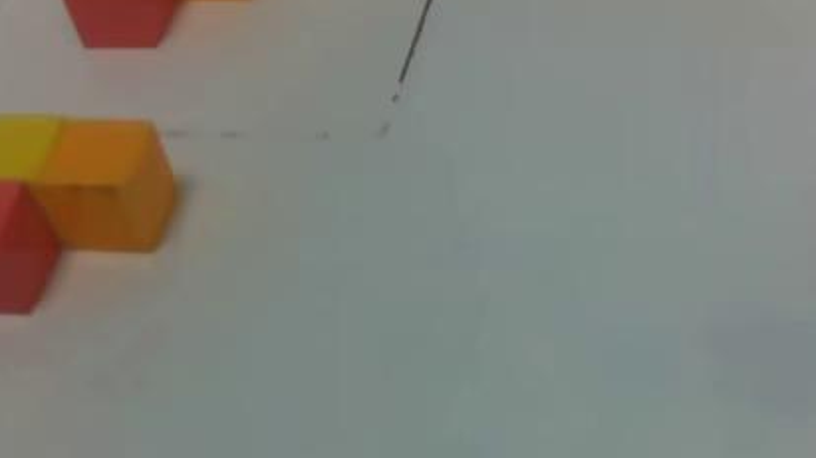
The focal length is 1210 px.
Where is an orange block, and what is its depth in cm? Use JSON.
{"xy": [106, 183], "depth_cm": 49.0}
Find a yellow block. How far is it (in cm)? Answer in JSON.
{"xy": [10, 147], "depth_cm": 51.3}
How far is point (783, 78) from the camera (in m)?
0.54
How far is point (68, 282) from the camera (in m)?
0.52
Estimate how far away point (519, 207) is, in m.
0.51
